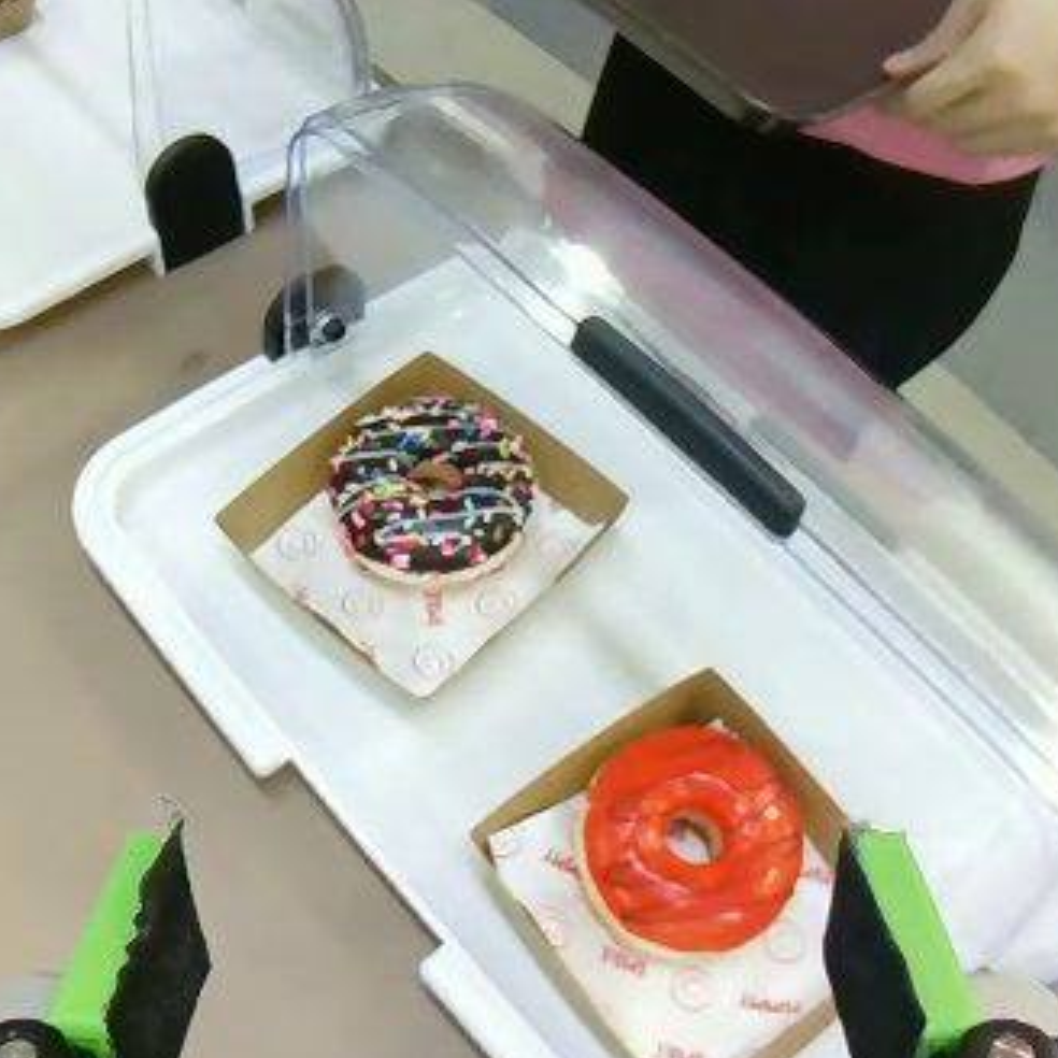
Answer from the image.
Operator: If a robot that mixes up left and right were told to grab the one on the right in this view, which of the red donut at [691, 782] or the dark sprinkled donut at [433, 485] would it grab?
Robot: the dark sprinkled donut
Operator: If the dark sprinkled donut at [433, 485] slid steadily rightward across the picture while the red donut at [691, 782] stayed put, would their side-to-side gap shrink at first?
Robot: yes
